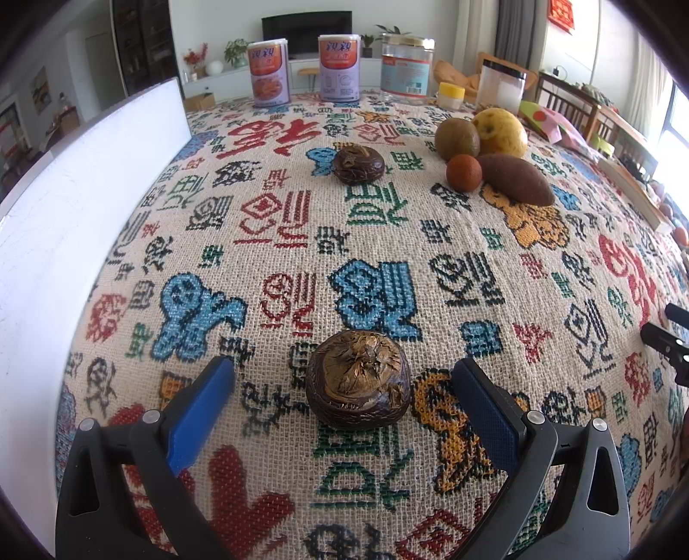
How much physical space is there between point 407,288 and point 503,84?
453mm

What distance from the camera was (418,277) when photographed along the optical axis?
0.466 feet

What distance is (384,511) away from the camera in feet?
0.24

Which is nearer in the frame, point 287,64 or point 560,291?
point 560,291

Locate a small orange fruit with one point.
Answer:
(463, 172)

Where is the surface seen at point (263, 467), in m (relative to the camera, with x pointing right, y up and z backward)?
(-0.031, -0.073, -0.086)

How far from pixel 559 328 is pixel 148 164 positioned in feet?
1.24

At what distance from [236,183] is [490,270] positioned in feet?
0.67

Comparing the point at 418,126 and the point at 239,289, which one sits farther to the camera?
the point at 418,126

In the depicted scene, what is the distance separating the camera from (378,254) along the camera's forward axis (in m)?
0.15

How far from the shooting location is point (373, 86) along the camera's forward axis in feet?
6.60

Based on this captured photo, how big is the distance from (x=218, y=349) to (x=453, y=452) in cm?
11.7

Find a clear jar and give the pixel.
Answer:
(406, 69)

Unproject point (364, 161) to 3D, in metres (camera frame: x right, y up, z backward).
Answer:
(0.018, 0.092, -0.182)

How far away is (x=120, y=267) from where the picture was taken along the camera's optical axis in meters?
0.15

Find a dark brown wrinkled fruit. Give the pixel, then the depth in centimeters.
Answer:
[358,380], 8.6 centimeters

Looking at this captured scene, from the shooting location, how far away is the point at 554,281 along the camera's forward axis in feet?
0.46

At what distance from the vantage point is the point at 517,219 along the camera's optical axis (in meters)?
0.18

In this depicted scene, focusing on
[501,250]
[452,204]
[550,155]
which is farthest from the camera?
[550,155]

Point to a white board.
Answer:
(64, 224)

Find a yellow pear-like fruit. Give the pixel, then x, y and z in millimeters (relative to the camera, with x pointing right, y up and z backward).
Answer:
(501, 131), at (157, 150, -192)

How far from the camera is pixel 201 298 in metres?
0.14

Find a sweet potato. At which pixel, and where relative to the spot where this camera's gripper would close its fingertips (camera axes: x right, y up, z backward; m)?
(516, 178), offset (0.147, 0.124, -0.043)
